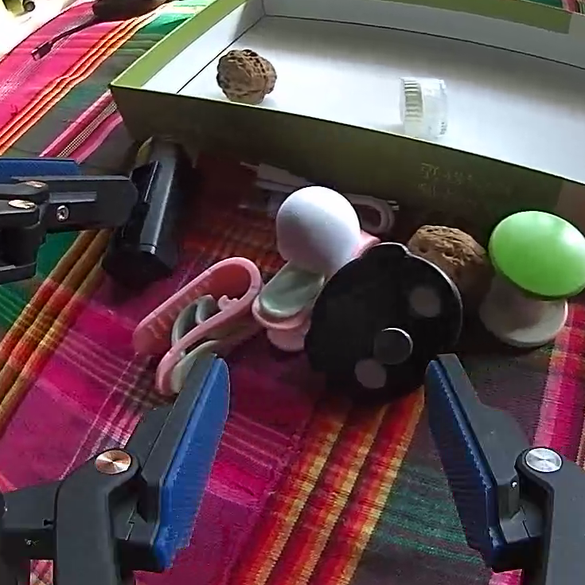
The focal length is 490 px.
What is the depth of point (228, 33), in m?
0.285
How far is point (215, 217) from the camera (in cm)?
19.9
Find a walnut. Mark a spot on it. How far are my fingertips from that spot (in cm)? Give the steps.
Where the fingertips would meet: pixel (326, 378), depth ~ 12.9 cm
Walnut: pixel (247, 77), depth ~ 22.5 cm
Forward = object depth - fingertip depth = 22.5 - 12.9 = 9.6 cm
Right of the fingertips ~ -3.7 cm
Down from the fingertips ~ -11.6 cm
Total distance = sqrt(forward**2 + right**2 + down**2) = sqrt(9.6**2 + (-3.7)**2 + (-11.6)**2) = 15.5 cm
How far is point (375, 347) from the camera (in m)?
0.132
